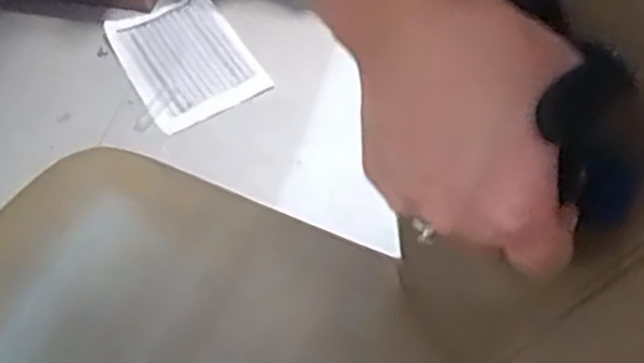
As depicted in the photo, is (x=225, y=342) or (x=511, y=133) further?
(x=225, y=342)

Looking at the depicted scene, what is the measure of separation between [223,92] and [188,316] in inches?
30.78

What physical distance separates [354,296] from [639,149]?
262mm

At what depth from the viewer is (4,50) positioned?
4.472 ft

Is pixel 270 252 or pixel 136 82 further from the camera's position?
pixel 136 82

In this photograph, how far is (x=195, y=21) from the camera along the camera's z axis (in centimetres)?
130.9

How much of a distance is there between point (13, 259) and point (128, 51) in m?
0.79

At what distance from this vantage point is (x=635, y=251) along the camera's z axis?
0.834ft

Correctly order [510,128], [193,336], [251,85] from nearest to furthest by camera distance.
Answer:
[510,128] → [193,336] → [251,85]

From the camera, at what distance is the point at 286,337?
0.47m

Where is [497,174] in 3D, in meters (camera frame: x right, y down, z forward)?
(0.060, -0.002, 0.238)

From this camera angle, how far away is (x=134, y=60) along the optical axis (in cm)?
126.5

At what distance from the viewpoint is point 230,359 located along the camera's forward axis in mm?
460

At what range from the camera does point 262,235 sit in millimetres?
501

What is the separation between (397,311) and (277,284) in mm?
84

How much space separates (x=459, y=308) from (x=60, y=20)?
1.21 metres

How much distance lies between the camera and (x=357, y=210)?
1040mm

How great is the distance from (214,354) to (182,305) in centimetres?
4.2

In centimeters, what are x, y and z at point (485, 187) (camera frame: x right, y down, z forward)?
(5.6, 0.2, 24.0)

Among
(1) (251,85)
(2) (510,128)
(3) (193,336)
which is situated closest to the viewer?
(2) (510,128)

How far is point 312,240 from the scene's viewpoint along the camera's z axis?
1.619 feet

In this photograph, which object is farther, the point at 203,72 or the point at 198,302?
the point at 203,72

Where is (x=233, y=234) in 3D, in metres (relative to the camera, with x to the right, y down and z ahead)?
(-0.064, 0.039, 0.503)
